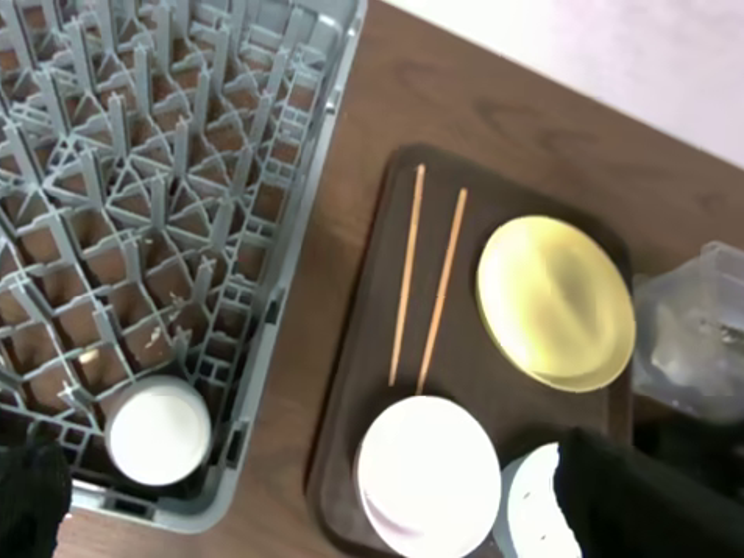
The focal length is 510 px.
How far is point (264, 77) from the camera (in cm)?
51.9
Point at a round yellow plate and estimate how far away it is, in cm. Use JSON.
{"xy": [556, 307], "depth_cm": 52.4}
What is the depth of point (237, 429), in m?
0.32
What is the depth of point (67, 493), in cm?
10.1
